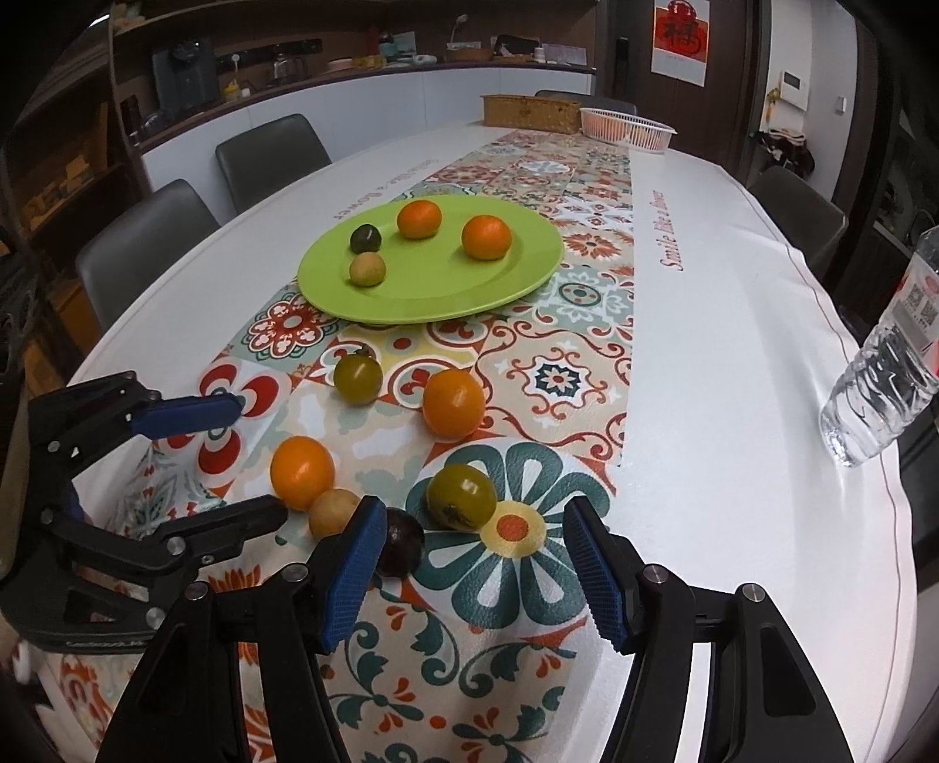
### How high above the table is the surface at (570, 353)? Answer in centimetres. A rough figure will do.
0 cm

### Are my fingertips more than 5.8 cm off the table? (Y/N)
N

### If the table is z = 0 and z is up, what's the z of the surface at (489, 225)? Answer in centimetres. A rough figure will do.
4 cm

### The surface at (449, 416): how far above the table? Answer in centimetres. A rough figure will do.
2 cm

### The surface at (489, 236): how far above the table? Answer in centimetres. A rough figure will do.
3 cm

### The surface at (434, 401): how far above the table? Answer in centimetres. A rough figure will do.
2 cm

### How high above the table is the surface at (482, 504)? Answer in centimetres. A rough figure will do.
2 cm

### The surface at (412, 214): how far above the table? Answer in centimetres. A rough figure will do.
3 cm

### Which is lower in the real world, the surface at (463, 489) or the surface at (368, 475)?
the surface at (368, 475)

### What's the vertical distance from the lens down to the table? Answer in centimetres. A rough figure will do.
15 cm

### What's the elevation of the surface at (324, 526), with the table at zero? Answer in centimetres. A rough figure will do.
2 cm

